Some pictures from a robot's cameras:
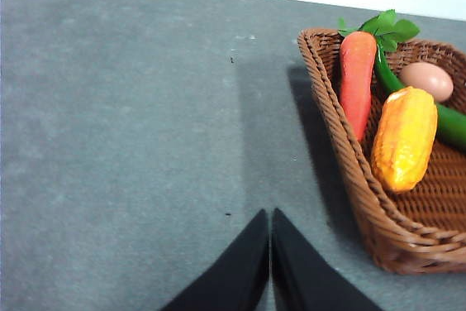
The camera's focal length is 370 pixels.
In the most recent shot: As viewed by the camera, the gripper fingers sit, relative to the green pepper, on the left.
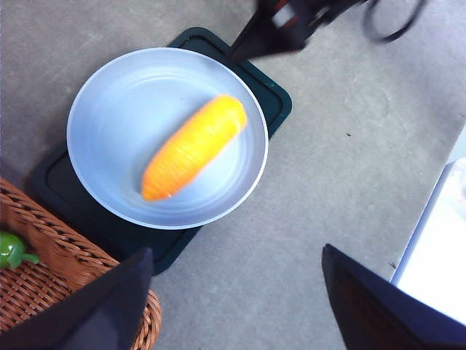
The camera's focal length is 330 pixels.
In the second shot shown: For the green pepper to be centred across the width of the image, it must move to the right.
